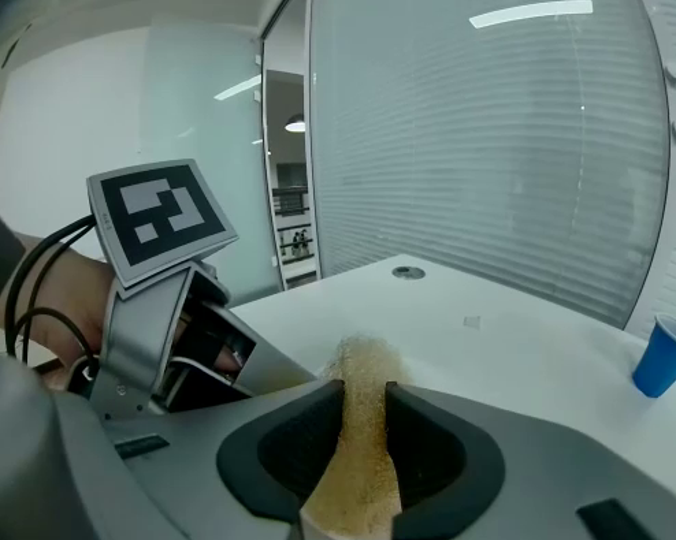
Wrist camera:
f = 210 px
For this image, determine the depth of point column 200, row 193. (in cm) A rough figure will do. 10 centimetres
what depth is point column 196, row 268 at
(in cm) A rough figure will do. 9 centimetres
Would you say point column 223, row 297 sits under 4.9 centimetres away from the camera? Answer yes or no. No
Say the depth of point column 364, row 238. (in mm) 704 millimetres
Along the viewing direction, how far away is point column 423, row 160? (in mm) 443 millimetres
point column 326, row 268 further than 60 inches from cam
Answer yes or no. No
